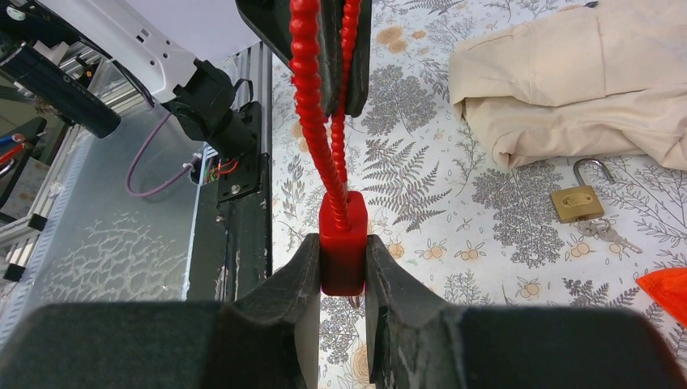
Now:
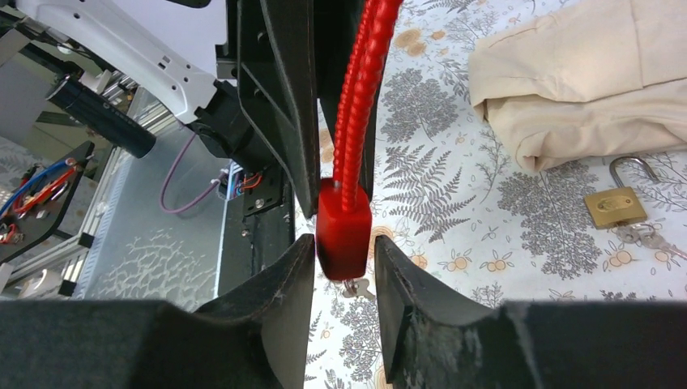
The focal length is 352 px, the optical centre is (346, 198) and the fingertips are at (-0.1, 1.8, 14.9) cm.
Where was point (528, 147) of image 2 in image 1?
[504, 145]
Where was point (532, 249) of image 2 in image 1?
[503, 240]
